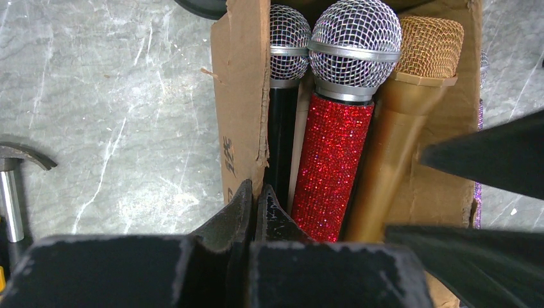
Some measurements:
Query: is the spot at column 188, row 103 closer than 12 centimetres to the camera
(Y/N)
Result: N
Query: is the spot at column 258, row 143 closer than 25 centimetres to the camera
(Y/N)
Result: Y
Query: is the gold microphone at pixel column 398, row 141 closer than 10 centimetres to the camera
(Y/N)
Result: N
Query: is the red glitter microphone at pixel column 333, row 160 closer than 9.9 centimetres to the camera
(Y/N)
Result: N
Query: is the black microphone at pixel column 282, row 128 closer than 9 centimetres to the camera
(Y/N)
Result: N
